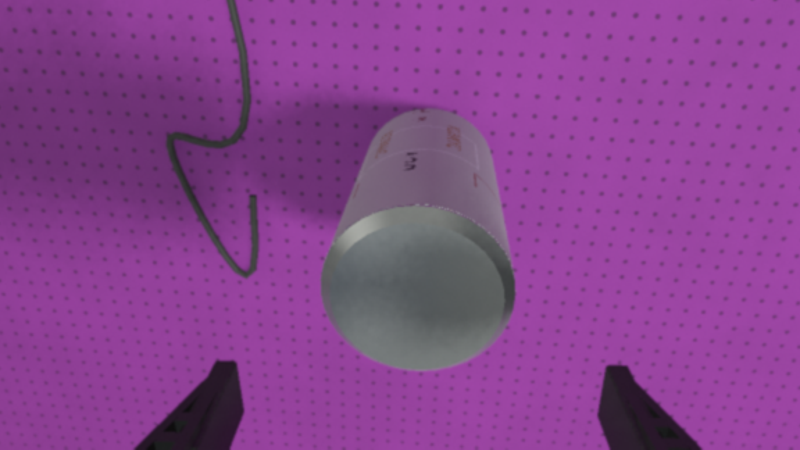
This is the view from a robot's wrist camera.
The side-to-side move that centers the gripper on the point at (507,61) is 4 centimeters to the right.
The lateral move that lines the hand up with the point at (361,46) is 3 centimeters to the left.
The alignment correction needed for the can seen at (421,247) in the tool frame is 0 centimeters to the right and 2 centimeters up.
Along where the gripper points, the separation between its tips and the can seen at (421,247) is 4 centimeters.
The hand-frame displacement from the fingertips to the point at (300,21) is 6 centimeters to the left, 7 centimeters up and 17 centimeters forward.
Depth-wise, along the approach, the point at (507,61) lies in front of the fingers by 16 centimeters.
